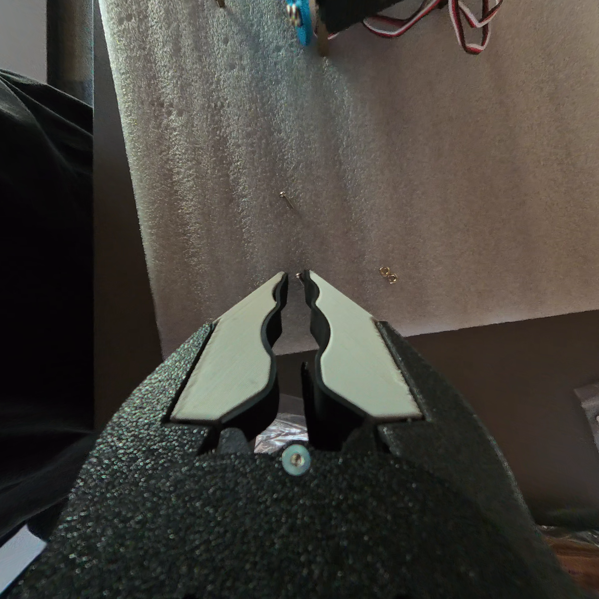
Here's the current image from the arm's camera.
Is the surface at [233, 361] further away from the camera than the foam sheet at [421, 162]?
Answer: Nope.
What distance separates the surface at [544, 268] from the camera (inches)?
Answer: 5.6 in.
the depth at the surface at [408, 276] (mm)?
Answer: 150 mm.
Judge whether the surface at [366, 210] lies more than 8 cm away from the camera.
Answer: Yep.
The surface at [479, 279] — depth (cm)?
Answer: 14.6 cm.
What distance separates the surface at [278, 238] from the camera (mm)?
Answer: 157 mm.
